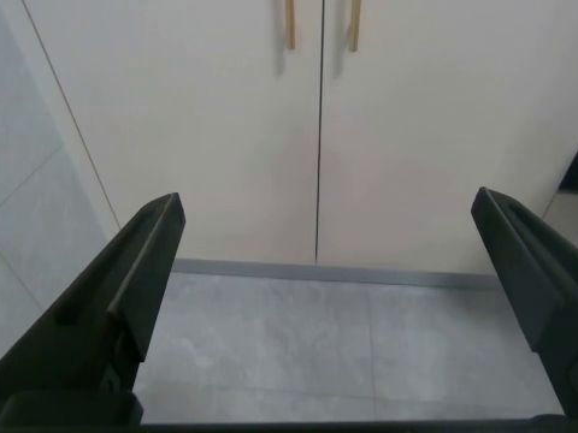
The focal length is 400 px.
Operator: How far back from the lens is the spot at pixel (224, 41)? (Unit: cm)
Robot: 53.3 cm
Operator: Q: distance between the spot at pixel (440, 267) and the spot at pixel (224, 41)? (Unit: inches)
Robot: 24.2 in
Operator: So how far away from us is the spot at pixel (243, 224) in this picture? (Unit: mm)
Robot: 779 mm
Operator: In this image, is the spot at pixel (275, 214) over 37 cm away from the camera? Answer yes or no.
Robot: yes
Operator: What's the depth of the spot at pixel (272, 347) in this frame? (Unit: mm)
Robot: 846 mm
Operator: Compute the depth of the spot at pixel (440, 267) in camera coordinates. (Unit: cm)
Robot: 83.2 cm
